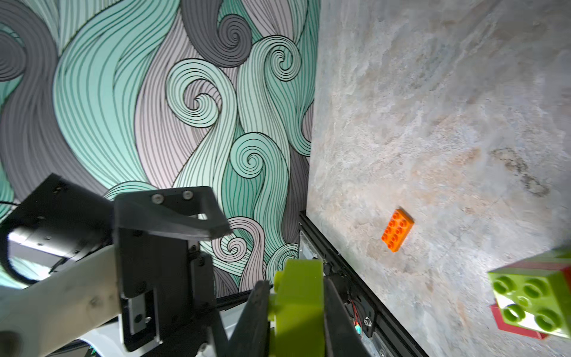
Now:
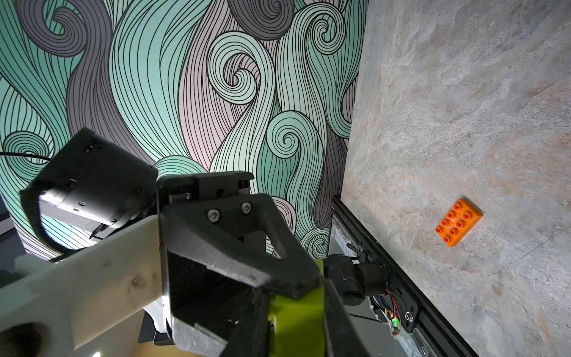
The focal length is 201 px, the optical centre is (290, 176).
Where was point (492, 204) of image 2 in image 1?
[419, 213]
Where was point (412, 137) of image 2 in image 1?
[359, 156]
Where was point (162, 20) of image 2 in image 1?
[116, 46]
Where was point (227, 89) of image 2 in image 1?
[187, 113]
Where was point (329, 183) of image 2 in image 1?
[295, 199]
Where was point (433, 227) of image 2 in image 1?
[380, 236]
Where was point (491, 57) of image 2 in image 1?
[408, 92]
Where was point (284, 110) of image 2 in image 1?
[247, 132]
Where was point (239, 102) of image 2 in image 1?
[200, 126]
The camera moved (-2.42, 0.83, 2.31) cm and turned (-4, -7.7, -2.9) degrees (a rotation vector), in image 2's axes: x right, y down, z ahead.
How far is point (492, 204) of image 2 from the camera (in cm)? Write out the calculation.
In image 1: (419, 213)
Lens distortion: small
Corrected for the turn = (419, 213) rotated by (4, 7.7, 2.9) degrees = (457, 209)
Disparity in x = 457 − 492 = -35 px
Pixels from centre = 457 − 290 = 167 px
Depth = (focal length × move right − pixels from centre × move ahead) ÷ disparity = (201 × (-2.42) − 167 × 2.31) ÷ (-35) = (-486.42 − 385.77) ÷ (-35) = -872.19 ÷ (-35) = 24.9 cm
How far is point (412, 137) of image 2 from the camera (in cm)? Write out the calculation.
In image 1: (359, 156)
Lens distortion: small
Corrected for the turn = (359, 156) rotated by (4, 7.7, 2.9) degrees = (393, 145)
Disparity in x = 393 − 412 = -19 px
Pixels from centre = 393 − 290 = 103 px
Depth = (focal length × move right − pixels from centre × move ahead) ÷ disparity = (201 × (-2.42) − 103 × 2.31) ÷ (-19) = (-486.42 − 237.93) ÷ (-19) = -724.35 ÷ (-19) = 38.1 cm
